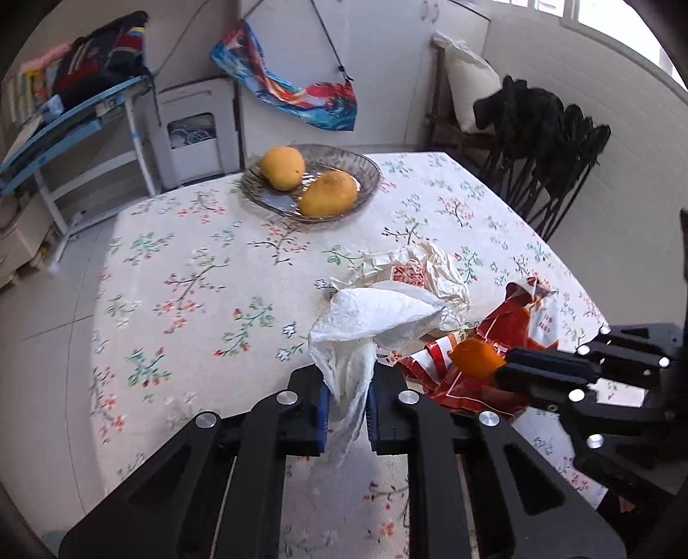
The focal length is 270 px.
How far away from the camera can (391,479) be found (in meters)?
0.119

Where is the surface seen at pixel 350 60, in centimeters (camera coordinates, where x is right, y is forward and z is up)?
(3.2, 80.8, 88.7)

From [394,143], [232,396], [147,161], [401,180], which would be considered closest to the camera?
[232,396]

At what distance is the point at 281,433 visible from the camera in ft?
0.221

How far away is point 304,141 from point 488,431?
1.199 metres

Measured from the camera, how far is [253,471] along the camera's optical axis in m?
0.049

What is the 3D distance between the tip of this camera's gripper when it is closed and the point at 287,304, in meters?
0.073

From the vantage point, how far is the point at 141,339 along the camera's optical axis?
15.2 centimetres

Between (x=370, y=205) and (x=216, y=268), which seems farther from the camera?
(x=370, y=205)

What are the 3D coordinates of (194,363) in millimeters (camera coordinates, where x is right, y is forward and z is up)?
(-99, 150, -56)

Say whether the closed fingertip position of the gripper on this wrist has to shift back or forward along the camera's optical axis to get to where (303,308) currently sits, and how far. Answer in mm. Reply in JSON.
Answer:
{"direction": "forward", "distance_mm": 58}

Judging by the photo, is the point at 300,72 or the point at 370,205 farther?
the point at 300,72

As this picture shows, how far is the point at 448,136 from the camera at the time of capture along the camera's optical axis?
43.37 inches

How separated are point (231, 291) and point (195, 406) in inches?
3.58

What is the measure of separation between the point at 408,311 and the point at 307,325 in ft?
0.318

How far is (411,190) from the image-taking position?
302 mm

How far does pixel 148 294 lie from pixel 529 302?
28.8cm

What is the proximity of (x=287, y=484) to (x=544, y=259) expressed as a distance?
334 millimetres

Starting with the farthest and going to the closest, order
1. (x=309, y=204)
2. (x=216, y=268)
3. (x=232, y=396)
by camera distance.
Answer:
(x=309, y=204) → (x=216, y=268) → (x=232, y=396)

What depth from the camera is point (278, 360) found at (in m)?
0.162

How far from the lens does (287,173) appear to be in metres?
0.258

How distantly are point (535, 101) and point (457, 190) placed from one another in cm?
84.1

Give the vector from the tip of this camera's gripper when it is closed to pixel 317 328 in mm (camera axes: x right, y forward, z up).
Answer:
(-9, -37, 17)

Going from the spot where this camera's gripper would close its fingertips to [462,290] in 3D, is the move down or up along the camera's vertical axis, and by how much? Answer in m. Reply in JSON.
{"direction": "up", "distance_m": 0.027}

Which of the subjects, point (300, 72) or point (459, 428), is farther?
point (300, 72)

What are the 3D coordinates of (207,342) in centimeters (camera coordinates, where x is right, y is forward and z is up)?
(-9.3, 16.2, -4.3)

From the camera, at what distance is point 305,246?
0.227 m
